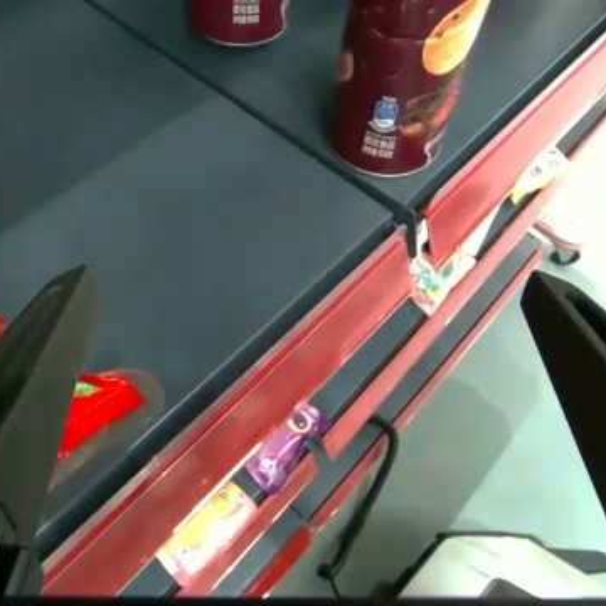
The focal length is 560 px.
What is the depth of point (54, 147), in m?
0.317
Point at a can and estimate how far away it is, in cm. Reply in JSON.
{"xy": [409, 36], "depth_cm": 25.3}
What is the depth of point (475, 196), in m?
0.333
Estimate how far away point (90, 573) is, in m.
0.218
